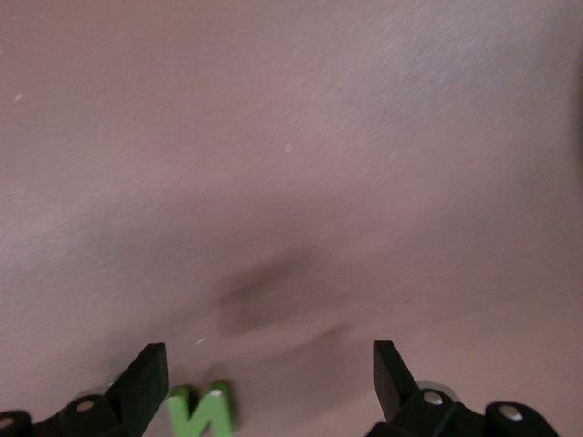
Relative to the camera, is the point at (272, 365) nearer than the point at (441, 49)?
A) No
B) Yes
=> A)
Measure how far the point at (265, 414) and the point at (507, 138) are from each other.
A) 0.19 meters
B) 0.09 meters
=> A)
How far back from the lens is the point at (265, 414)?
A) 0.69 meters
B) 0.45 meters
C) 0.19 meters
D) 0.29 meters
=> C)
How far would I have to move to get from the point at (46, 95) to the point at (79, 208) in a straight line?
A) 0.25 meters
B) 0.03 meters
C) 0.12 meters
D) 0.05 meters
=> D)
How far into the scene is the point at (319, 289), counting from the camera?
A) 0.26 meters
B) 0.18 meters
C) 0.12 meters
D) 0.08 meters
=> B)
